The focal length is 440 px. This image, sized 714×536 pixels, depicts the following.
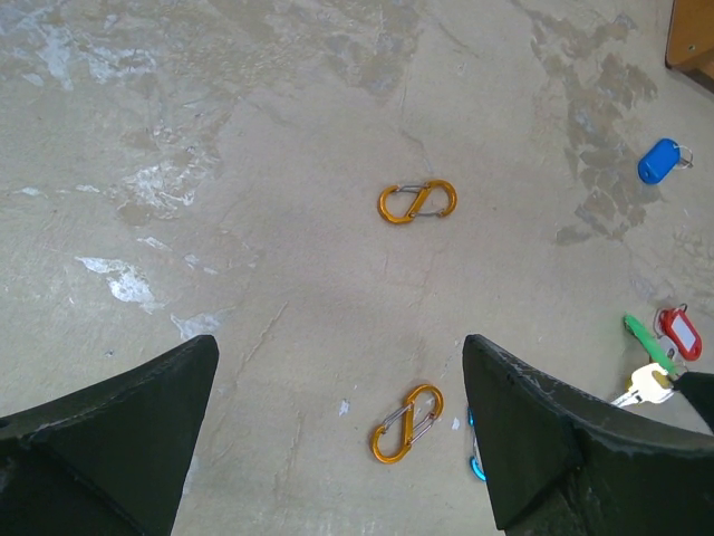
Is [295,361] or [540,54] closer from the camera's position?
[295,361]

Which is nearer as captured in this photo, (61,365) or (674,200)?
(61,365)

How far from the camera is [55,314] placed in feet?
0.638

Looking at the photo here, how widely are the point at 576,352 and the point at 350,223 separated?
7.09 inches

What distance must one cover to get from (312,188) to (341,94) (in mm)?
60

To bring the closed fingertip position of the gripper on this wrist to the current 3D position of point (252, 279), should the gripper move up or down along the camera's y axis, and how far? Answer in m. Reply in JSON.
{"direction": "up", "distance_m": 0.021}

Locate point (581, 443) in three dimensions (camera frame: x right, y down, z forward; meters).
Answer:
(0.035, 0.028, 0.069)

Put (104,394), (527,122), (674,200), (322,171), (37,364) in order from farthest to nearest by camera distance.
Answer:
(674,200) → (527,122) → (322,171) → (37,364) → (104,394)

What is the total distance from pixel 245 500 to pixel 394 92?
242 mm

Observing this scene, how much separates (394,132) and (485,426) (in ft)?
0.627

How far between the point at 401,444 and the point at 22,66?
0.267m

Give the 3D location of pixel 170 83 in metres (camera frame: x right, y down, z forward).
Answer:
(-0.099, -0.096, 0.220)

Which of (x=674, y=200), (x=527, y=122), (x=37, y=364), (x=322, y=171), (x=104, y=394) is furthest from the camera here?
(x=674, y=200)

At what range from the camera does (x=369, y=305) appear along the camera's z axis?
0.810 ft

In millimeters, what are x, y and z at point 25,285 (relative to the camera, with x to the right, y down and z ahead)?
(-151, 6, 192)

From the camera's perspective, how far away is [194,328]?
0.214 m

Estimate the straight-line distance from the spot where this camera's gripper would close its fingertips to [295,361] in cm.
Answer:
8.9

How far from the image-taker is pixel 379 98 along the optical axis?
261mm

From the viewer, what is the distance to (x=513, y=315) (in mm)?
280

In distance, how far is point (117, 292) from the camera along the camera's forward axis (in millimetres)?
204

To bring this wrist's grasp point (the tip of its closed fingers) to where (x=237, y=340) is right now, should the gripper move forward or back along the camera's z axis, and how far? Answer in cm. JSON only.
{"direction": "forward", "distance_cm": 7.2}

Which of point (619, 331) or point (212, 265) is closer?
point (212, 265)

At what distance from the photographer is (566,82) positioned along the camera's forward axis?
12.37 inches

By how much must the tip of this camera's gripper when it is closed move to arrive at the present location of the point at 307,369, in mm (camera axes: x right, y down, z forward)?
(-21, 27, 83)

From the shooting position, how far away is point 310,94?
0.246 meters

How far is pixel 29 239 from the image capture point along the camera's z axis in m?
0.194

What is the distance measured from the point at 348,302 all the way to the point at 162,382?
0.144 meters
